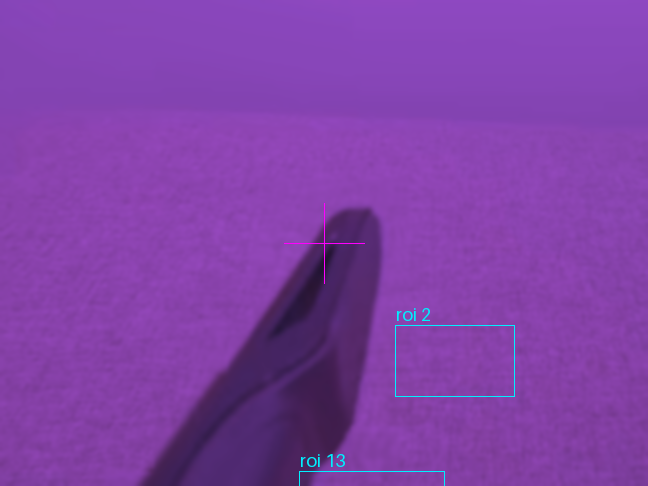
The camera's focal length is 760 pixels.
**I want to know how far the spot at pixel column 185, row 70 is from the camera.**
764 mm

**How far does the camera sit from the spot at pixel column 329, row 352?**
88 mm

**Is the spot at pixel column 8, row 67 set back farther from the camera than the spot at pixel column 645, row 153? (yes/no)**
Yes

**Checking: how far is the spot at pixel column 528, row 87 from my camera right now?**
700 mm

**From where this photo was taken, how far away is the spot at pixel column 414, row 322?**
264 mm

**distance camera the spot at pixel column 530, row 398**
226 mm

